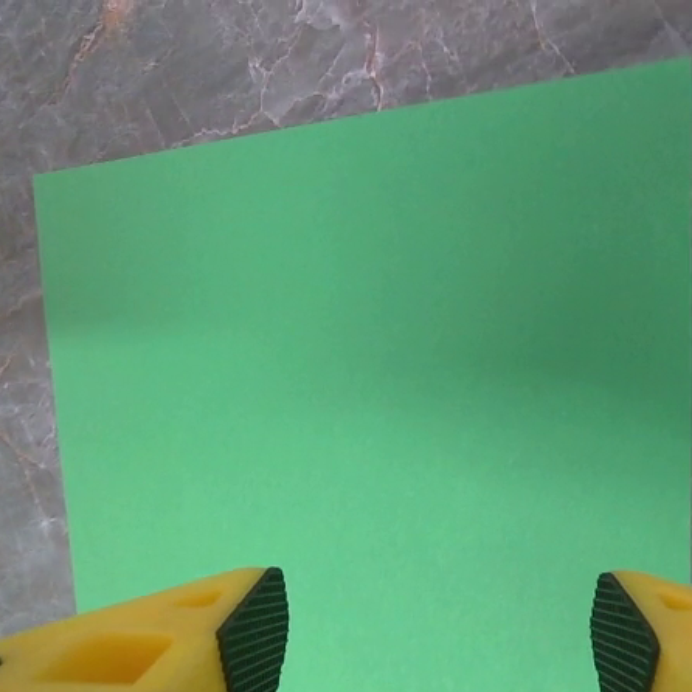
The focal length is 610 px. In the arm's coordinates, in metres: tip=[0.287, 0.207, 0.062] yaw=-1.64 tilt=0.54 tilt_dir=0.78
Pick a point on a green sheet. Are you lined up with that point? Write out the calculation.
Green sheet: at (371, 356)
Where the gripper would land: (527, 502)
Gap right in the image ≈ -0.039 m
Gap up in the image ≈ 0.032 m
Image right, in the arm's axes = (cos(yaw), sin(yaw)) = (cos(-1.64), sin(-1.64)) = (-0.069, -0.998)
Image up, in the arm's axes = (-sin(yaw), cos(yaw)) = (0.998, -0.069)
Move = gap right · image right + gap up · image up = -0.039 · (-0.069, -0.998) + 0.032 · (0.998, -0.069) = (0.035, 0.037) m
Goal = tip + move = (0.287, 0.207) + (0.035, 0.037) = (0.322, 0.244) m
Length of the move = √(0.035² + 0.037²) = 0.051 m
Lined up (within 0.02 m)? 0.051 ≥ 0.02, so no
